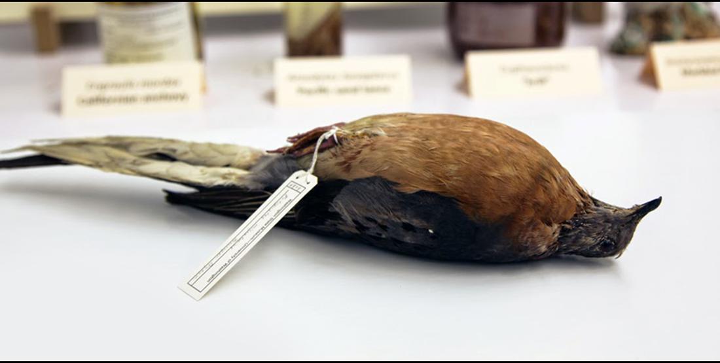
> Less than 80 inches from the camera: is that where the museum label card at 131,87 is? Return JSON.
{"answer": true}
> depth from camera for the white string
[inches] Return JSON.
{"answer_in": 26.1}
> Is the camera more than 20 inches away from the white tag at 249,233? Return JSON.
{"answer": true}
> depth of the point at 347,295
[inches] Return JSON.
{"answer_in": 25.3}
